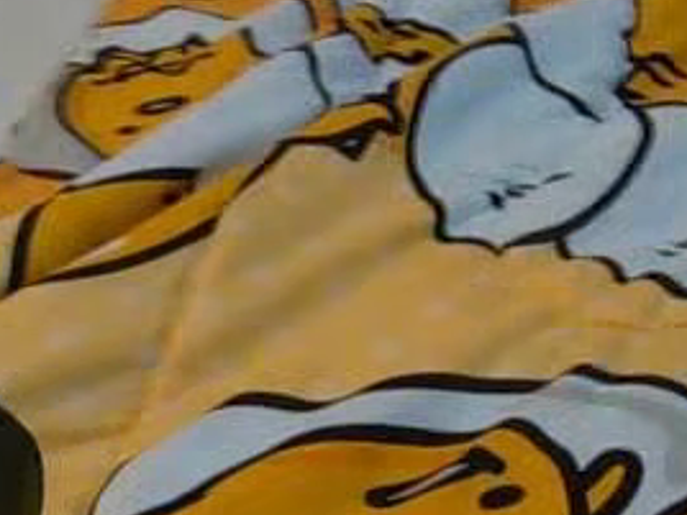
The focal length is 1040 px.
Question: Which is the more faraway one, the point at (462,254) or the point at (214,34)?
Answer: The point at (214,34)

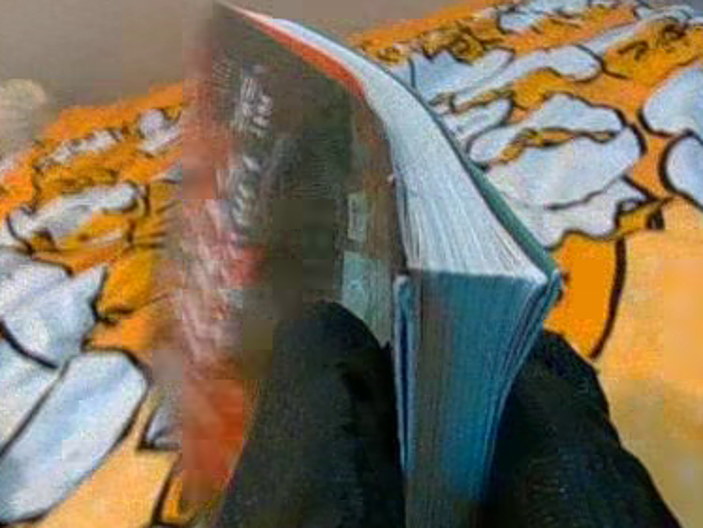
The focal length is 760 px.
Question: Which is the more faraway one, the book @ (328,232) or the point at (534,414)?
Answer: The book @ (328,232)

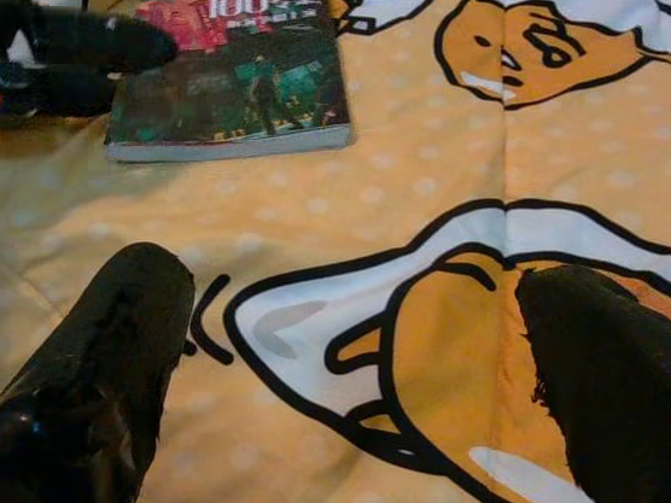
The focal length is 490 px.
Question: Which is the more faraway one, the point at (575,230) or the book @ (237,58)?
Answer: The book @ (237,58)

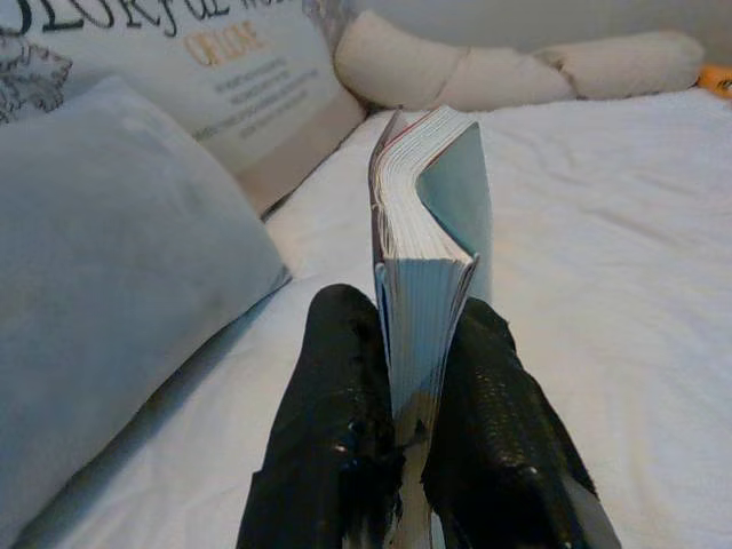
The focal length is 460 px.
Question: Which is the more faraway one, the book @ (429,269) or the point at (534,185)?
Answer: The point at (534,185)

